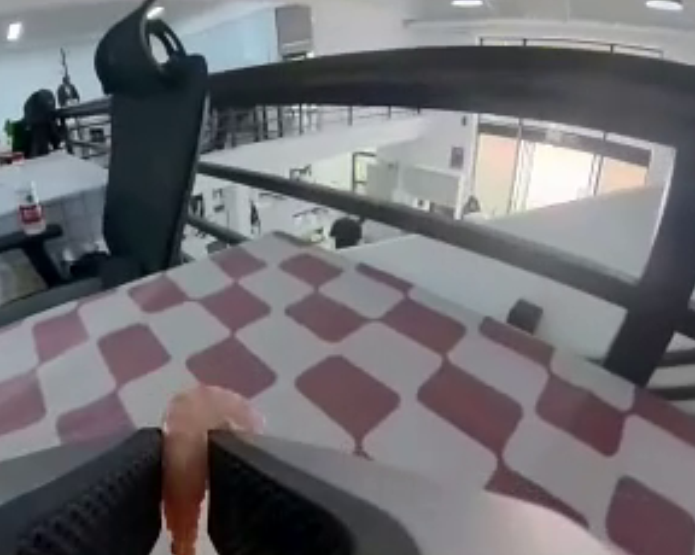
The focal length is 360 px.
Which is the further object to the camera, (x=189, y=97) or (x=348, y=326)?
(x=189, y=97)

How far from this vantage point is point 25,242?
2.231 ft

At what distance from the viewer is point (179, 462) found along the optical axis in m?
0.094

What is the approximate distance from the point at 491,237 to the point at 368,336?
0.218m

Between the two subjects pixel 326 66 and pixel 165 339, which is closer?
pixel 165 339

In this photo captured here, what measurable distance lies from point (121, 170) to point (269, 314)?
1.936 ft

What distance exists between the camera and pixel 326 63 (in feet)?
1.676

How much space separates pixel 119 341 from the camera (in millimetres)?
340

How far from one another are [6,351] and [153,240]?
0.381m

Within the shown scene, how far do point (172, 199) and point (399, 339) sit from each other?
1.432 feet

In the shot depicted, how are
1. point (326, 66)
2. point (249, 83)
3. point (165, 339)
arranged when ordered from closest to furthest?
point (165, 339), point (326, 66), point (249, 83)

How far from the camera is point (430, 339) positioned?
1.317ft

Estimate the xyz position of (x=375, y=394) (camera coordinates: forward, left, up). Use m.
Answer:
(0.330, -0.027, -0.101)

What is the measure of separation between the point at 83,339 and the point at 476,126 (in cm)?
715.1

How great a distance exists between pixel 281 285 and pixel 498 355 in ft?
0.846

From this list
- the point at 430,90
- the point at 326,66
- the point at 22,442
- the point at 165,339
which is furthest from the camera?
the point at 326,66

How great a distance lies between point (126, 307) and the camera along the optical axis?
15.44 inches

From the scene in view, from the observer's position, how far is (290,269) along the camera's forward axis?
510 millimetres

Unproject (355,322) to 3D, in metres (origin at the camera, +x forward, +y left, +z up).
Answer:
(0.416, -0.010, -0.048)

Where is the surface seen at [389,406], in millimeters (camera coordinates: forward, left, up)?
(320, -39, -107)

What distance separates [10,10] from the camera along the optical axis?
6.277ft

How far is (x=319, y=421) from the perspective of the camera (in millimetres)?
300
